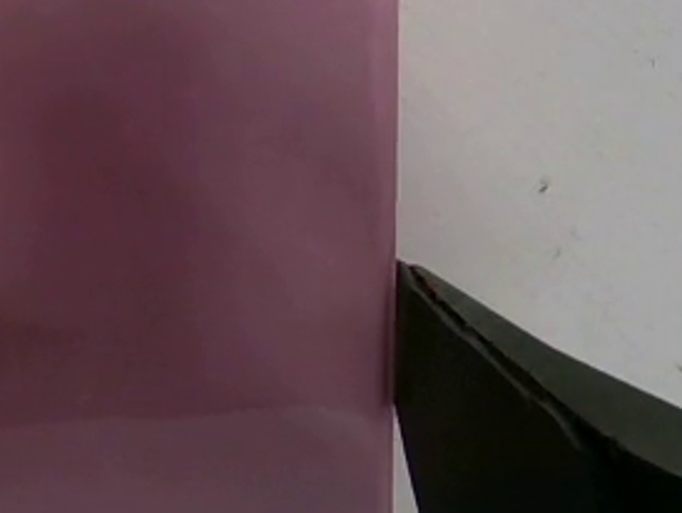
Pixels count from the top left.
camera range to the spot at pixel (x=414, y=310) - 14.0 centimeters.
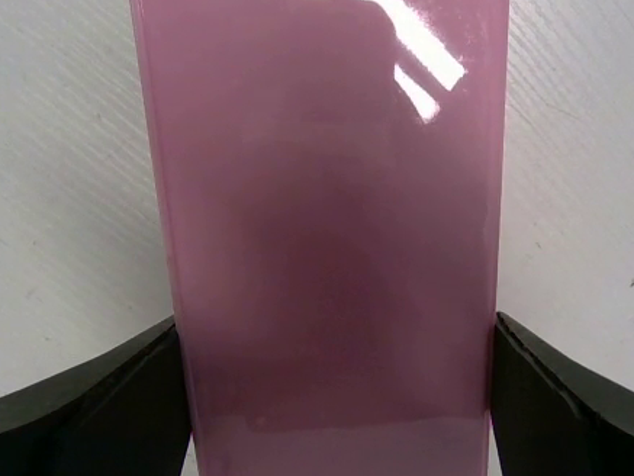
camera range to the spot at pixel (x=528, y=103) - 19.3 centimeters.
